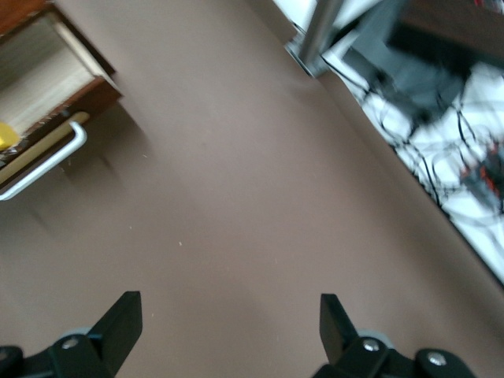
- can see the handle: 1
